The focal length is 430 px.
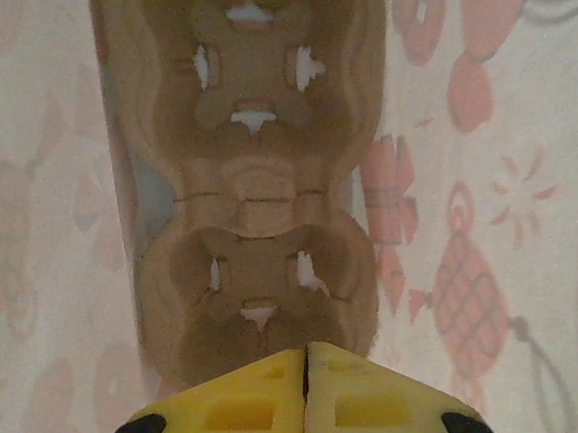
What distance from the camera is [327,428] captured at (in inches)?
2.38

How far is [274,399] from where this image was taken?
2.77 inches

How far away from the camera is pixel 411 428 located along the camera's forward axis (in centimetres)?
6.0

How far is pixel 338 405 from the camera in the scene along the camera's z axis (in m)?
0.07

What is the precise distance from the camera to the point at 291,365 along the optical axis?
81 mm

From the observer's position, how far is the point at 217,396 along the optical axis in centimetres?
7.2

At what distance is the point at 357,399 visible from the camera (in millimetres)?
71

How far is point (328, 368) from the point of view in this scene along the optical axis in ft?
0.26
